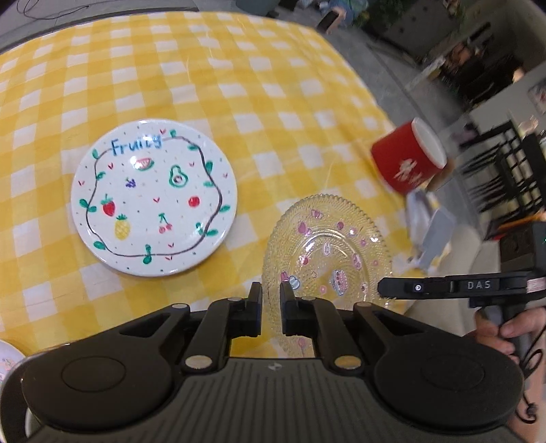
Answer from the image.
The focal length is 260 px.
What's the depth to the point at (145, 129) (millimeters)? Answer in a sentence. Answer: From where the picture was taken, the point at (145, 129) is about 193 millimeters away.
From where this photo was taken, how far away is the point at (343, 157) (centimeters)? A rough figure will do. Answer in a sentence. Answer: The estimated depth of the point at (343, 157) from the camera is 31 centimeters.
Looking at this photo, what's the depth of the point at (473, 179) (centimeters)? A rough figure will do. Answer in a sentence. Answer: Relative to the camera, the point at (473, 179) sits at a depth of 201 centimeters.
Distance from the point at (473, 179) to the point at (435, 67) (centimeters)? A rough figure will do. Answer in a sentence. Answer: The actual distance between the point at (435, 67) and the point at (473, 179) is close to 165 centimeters.
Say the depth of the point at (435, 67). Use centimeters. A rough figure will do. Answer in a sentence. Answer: The point at (435, 67) has a depth from the camera of 235 centimeters.
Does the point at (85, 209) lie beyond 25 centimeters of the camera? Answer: no
